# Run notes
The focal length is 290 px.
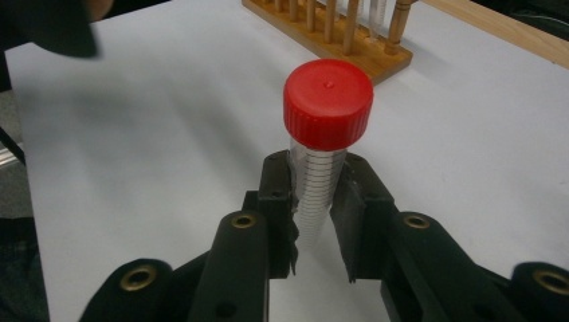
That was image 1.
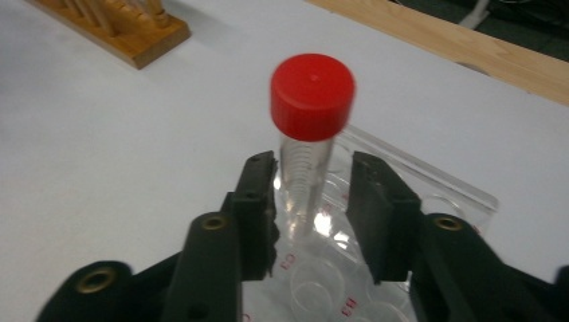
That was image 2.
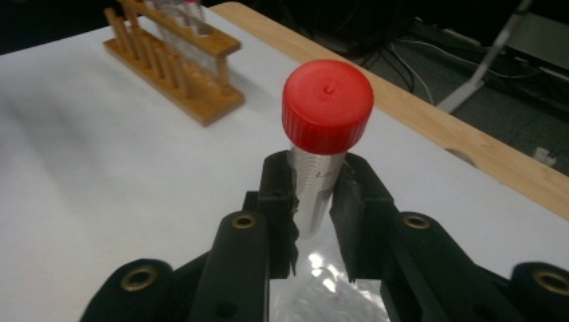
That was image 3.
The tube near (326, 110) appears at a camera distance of 2.4 inches.
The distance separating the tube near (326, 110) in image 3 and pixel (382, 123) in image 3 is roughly 13.2 inches.
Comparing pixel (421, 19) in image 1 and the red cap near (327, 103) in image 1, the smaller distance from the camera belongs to the red cap near (327, 103) in image 1.
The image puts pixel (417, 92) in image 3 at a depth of 57.7 inches.
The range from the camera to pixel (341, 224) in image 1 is 3.5 inches.
